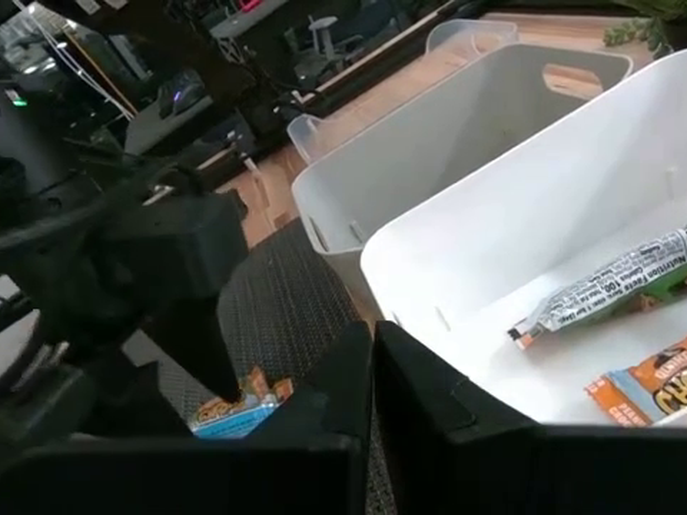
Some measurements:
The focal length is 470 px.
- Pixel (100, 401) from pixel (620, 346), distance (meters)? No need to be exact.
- ~0.23 m
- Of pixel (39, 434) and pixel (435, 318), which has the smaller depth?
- Pixel (39, 434)
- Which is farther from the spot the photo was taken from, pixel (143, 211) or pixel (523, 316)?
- Pixel (523, 316)
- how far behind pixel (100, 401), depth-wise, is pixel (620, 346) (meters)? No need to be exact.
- ~0.04 m
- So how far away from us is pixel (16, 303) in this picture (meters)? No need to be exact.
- ~0.71 m
